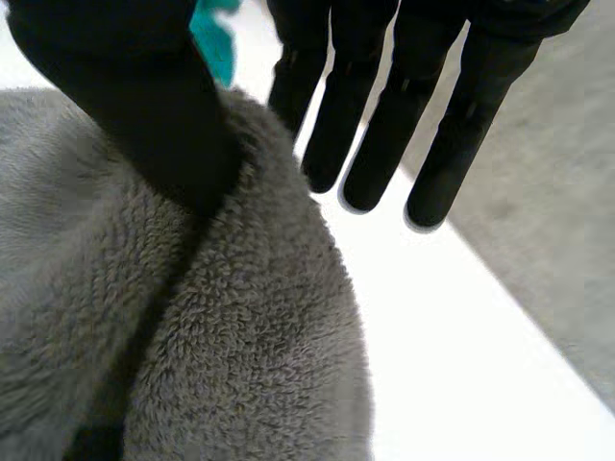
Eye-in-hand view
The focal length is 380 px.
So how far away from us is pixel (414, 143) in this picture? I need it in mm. ~615 millimeters
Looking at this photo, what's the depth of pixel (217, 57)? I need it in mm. ~448 millimeters
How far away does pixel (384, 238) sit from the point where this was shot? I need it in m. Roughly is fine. ~0.42 meters
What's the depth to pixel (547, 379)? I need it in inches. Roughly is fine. ~18 inches
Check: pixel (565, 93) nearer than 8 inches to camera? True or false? false
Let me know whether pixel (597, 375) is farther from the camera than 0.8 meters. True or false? false
